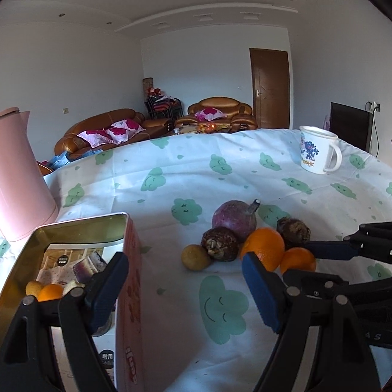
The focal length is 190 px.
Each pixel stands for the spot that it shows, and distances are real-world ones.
Quick check: how far is point (x=144, y=121) from point (x=269, y=125)? Roughly is fine. Tell me briefly. -> Looks like 2.8m.
Which one is closer to the lens, point (x=269, y=125) or point (x=228, y=136), in this image? Answer in a sentence. -> It looks like point (x=228, y=136) is nearer.
How much distance separates the camera from point (x=194, y=192)? Roughly is fine. Answer in a sentence. -> It's roughly 0.3m from the lens.
